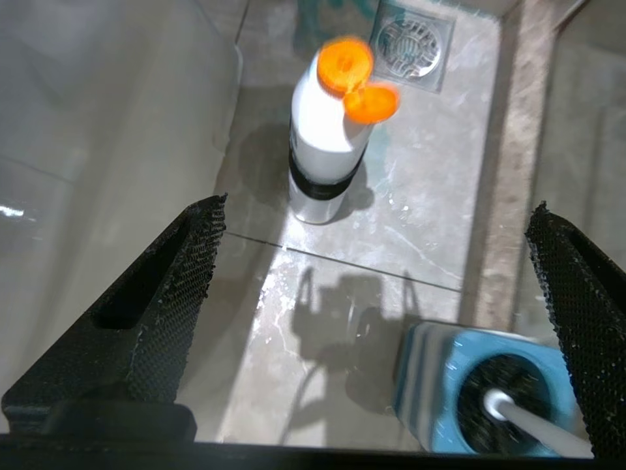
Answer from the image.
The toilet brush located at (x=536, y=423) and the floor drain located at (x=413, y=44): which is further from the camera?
The floor drain.
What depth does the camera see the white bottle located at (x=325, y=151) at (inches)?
~12in.
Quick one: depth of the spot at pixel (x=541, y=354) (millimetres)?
~310mm.
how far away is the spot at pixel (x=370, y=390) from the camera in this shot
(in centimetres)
~47cm.
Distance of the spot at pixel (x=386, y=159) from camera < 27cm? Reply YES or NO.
NO.
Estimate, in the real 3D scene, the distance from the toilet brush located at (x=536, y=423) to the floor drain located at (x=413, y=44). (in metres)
~0.46m.
